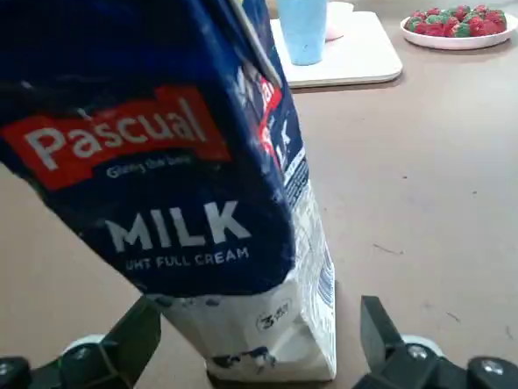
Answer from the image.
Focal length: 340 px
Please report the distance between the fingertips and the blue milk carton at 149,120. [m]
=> I estimate 0.107 m.
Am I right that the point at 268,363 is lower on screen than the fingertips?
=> Yes.
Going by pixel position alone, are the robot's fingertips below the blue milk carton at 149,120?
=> Yes.
